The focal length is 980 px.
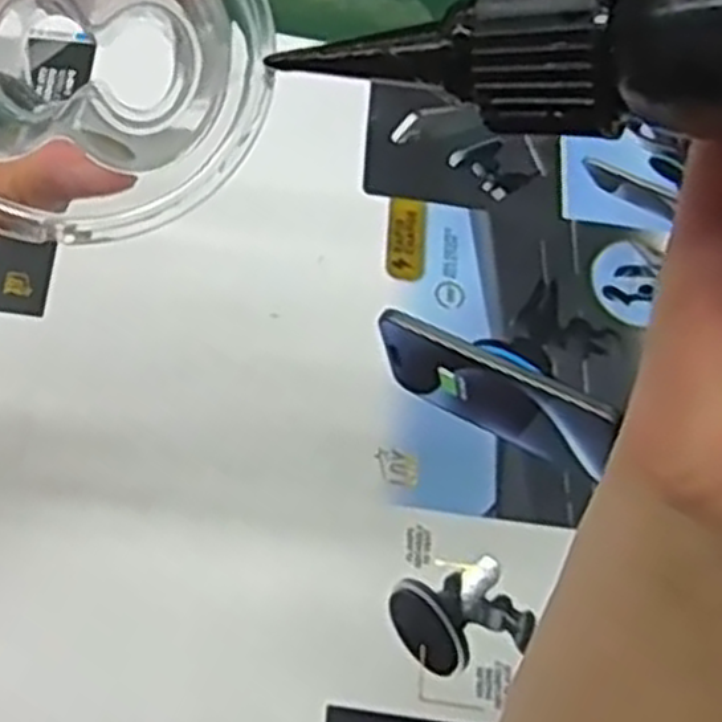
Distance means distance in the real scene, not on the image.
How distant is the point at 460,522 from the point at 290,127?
0.19m

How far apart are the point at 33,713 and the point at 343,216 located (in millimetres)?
245

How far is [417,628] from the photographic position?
16.57 inches

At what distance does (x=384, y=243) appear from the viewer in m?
0.46

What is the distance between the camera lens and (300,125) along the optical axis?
462mm

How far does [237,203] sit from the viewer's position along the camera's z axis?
444mm

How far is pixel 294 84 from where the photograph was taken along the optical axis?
463 millimetres

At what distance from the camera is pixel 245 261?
0.44 meters

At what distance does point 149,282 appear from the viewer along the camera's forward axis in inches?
16.72

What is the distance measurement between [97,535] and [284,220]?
16.0cm

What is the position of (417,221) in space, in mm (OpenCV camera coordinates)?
(26, -66, 468)

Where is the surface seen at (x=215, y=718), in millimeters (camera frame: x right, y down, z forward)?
(-58, 135, 401)

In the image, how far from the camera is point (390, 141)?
1.560 ft

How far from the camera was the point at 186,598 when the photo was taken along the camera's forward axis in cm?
41.1

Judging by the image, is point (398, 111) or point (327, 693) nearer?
point (327, 693)

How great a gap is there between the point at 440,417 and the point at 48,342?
17.3cm

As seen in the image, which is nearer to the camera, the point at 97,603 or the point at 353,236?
the point at 97,603

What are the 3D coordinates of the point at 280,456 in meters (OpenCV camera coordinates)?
(-0.036, 0.040, 0.430)

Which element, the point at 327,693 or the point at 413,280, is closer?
the point at 327,693

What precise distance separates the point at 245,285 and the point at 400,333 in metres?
0.07

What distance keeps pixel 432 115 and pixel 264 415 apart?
172 millimetres
